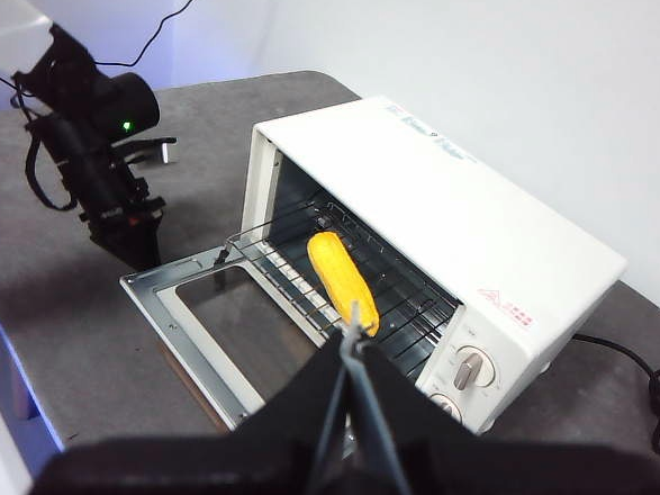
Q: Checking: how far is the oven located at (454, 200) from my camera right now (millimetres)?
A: Close to 518 millimetres.
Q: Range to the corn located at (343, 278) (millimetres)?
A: I'd estimate 522 millimetres.
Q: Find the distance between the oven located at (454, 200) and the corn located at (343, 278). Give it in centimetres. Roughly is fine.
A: Somewhere around 14 centimetres.
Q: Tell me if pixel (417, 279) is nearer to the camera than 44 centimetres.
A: no
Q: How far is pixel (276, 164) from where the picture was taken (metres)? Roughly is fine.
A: Looks like 0.56 metres.
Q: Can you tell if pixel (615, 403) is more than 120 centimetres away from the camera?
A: no
